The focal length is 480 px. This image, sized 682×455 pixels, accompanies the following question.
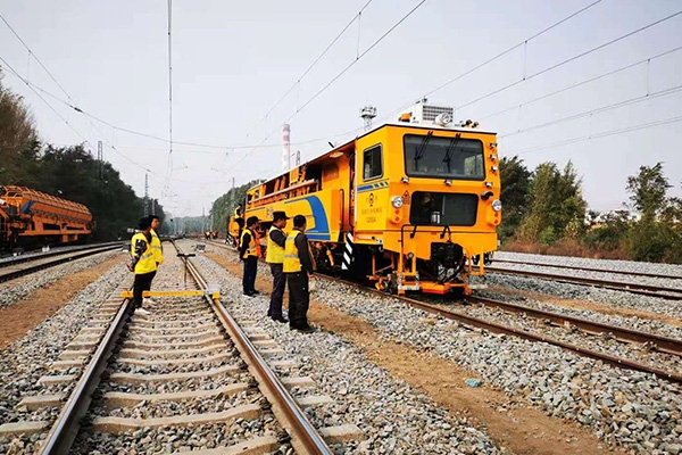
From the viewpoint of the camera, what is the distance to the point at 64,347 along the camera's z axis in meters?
5.93

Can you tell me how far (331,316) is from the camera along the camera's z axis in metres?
8.35

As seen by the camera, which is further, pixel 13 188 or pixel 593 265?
pixel 13 188

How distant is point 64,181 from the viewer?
52.5 metres

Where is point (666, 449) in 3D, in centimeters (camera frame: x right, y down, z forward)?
(236, 161, 350)

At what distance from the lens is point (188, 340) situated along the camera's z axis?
20.8 ft

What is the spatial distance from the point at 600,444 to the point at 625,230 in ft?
86.9

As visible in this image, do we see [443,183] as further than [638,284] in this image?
No

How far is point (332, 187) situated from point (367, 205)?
2.64 meters

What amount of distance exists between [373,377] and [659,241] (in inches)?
875

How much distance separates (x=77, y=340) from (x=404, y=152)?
621 centimetres

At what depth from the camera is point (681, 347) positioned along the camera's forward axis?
19.5ft

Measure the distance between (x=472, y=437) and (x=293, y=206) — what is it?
10973 mm

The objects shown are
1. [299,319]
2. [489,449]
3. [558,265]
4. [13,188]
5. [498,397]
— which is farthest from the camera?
[13,188]

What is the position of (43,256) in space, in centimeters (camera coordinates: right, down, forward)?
(-1351, 132, 2192)

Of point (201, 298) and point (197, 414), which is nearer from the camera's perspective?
point (197, 414)

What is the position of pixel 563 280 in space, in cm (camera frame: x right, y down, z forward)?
(629, 150, 1366)

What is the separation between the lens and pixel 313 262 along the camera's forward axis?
7.28m

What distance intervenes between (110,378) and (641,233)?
24.2m

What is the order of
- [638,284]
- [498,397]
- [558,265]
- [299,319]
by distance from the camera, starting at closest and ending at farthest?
[498,397], [299,319], [638,284], [558,265]

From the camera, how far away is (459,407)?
436 centimetres

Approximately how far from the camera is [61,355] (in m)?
5.44

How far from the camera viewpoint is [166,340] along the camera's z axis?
6.31m
